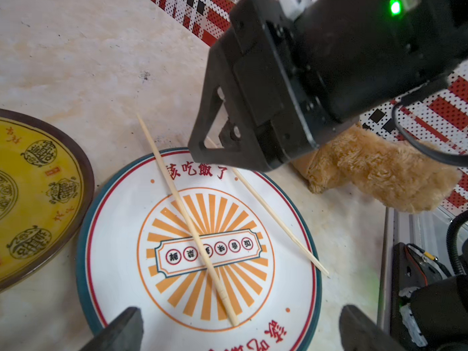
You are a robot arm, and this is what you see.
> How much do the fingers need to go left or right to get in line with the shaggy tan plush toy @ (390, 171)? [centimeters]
right 16
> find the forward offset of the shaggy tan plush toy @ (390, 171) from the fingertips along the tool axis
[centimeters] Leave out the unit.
16
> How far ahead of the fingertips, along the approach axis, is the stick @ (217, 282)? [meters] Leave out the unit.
0.07
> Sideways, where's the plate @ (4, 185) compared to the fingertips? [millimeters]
left 174
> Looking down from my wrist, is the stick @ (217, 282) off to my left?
yes
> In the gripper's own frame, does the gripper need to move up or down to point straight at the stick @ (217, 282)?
down
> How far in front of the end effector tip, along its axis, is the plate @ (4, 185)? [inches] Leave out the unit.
3
